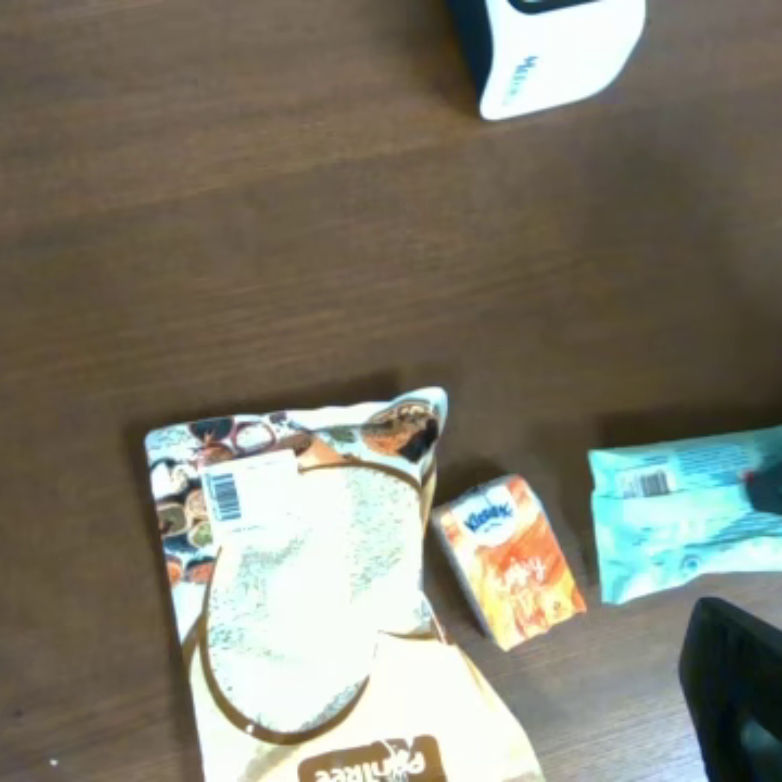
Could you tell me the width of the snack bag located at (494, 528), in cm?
Around 5.3 cm, I'd say.

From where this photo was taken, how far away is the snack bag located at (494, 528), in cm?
Around 34.9 cm.

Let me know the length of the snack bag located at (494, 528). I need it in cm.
About 7.6 cm.

